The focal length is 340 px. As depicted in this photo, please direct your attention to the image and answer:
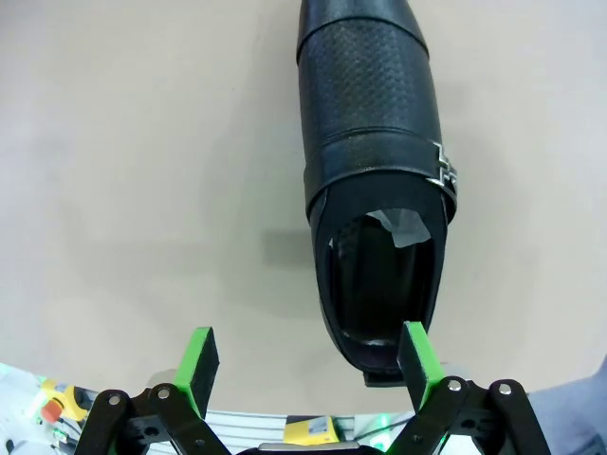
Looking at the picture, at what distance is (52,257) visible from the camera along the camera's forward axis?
28.2cm

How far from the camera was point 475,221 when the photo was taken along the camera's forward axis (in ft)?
0.794

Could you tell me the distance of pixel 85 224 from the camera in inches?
10.51

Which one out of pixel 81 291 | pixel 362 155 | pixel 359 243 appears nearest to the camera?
pixel 362 155

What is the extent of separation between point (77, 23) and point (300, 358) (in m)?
0.359

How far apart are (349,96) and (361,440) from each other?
0.505m

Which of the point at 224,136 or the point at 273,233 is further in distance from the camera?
the point at 273,233

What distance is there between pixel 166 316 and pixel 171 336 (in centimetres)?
2.2

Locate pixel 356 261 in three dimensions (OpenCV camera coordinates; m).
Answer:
(0.031, 0.016, 0.204)

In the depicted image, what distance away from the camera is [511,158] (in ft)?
0.737

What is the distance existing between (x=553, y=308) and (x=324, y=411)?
246 millimetres

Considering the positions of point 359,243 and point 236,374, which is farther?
point 236,374

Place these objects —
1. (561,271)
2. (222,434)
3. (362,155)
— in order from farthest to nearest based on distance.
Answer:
(222,434), (561,271), (362,155)

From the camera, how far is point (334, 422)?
48.9cm

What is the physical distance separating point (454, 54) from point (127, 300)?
13.37 inches

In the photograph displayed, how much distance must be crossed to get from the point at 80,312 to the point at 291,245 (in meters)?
0.238

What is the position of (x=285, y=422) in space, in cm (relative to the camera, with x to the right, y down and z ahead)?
(-3.1, 30.1, 49.6)

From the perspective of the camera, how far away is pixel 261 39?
0.212 m

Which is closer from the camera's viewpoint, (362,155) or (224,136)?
(362,155)

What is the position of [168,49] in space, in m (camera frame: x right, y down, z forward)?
(-0.101, -0.137, 0.217)

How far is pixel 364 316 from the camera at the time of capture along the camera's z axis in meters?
0.204

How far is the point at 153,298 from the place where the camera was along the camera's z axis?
284 millimetres

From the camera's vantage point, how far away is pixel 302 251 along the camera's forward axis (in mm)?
259
